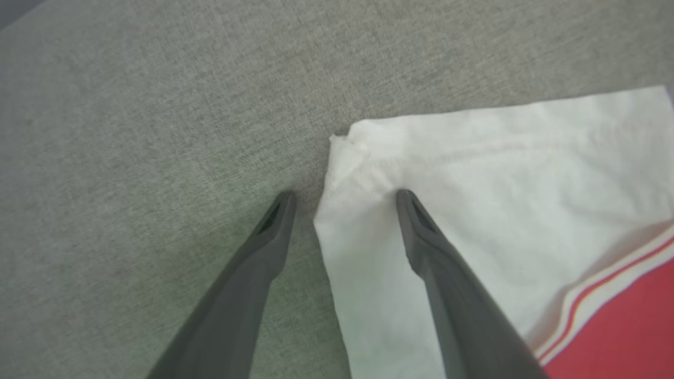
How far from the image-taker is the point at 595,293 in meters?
0.101

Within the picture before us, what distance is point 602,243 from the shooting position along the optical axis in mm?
98

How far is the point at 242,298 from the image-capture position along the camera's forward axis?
0.065 meters

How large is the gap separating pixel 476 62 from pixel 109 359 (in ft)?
0.609

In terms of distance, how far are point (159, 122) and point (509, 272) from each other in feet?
0.471

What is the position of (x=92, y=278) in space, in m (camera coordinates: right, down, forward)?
(-0.095, 0.038, 0.095)

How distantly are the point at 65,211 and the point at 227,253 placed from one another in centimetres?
6.6

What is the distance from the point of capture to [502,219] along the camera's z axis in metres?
0.095

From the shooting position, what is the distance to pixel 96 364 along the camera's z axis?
0.100 m

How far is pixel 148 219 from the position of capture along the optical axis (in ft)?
0.307

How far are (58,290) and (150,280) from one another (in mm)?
41

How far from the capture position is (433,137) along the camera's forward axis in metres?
0.091

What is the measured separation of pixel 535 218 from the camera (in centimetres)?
9.5

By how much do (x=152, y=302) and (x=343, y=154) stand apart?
9.3cm

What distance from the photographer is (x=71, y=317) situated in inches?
3.82

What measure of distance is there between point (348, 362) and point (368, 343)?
12 mm

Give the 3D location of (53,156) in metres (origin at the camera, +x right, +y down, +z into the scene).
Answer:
(-0.108, -0.010, 0.093)

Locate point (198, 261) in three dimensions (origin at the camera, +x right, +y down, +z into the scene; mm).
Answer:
(-52, 30, 95)
